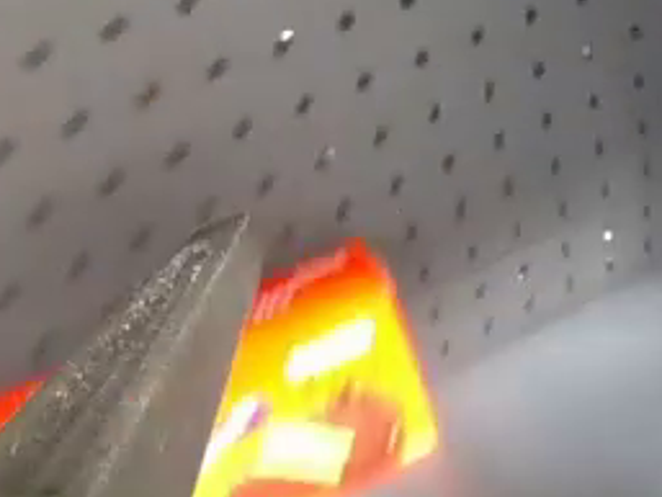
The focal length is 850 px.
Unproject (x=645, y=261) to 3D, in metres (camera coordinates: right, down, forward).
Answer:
(0.166, 0.006, 0.429)

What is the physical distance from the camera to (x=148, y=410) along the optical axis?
9.4cm

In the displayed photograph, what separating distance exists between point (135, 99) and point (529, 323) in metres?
0.22

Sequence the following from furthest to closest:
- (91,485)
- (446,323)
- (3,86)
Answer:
(446,323) → (3,86) → (91,485)

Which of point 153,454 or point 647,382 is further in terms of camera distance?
point 647,382

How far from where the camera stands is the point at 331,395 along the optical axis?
0.34 meters

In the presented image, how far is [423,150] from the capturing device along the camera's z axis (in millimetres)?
348

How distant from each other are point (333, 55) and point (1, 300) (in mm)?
144

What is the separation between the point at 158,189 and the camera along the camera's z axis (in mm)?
320

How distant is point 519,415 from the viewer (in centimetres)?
39.0

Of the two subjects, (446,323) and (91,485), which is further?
(446,323)

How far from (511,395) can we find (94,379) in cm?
32.8

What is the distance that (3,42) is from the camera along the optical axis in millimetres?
281

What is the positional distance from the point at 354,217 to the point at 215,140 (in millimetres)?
66

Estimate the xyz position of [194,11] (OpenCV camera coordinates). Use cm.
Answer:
(-4.1, -7.6, 29.2)

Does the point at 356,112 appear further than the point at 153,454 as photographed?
Yes

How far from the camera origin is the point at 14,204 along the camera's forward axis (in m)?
0.31

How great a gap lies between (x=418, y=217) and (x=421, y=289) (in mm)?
38

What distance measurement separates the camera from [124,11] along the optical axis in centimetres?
28.6

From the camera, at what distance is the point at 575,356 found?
0.41m

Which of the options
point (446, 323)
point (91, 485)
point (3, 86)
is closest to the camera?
point (91, 485)

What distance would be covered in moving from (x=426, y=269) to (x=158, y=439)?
29.1cm

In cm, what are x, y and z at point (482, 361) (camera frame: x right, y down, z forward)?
(7.6, 5.7, 41.8)
